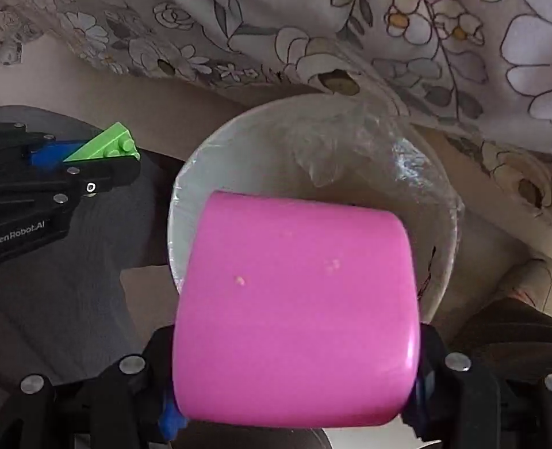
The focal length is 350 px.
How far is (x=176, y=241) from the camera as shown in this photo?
1.077 ft

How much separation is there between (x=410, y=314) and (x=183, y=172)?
0.279 meters

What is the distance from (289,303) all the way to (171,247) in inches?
10.39

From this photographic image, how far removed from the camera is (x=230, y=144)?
32.9 cm

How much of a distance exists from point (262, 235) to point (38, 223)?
98mm

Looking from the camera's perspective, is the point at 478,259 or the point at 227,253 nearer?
the point at 227,253

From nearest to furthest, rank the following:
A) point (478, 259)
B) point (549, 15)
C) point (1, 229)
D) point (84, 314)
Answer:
point (549, 15), point (1, 229), point (84, 314), point (478, 259)

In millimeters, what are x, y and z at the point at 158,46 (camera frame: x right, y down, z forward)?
(-114, -169, 295)

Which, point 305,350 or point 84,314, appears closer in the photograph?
point 305,350

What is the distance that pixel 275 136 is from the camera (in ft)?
1.080

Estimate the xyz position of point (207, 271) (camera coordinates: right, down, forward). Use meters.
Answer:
(-0.016, 0.011, 0.080)

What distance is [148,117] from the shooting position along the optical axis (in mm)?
761

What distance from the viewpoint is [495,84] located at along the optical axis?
103mm

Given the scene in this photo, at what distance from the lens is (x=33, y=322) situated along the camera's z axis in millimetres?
190

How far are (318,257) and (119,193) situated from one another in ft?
0.870

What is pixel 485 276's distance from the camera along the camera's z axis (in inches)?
17.96

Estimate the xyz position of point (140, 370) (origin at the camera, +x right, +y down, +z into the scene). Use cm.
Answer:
(-3.4, 3.6, 7.7)

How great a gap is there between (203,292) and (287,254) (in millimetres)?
22

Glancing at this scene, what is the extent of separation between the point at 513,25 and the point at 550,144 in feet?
0.190

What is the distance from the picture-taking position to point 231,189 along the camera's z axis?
1.267 feet

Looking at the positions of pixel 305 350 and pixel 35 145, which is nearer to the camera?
pixel 305 350

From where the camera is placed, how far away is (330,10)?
12.7 centimetres

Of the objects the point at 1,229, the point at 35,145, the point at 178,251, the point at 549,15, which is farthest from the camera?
the point at 178,251
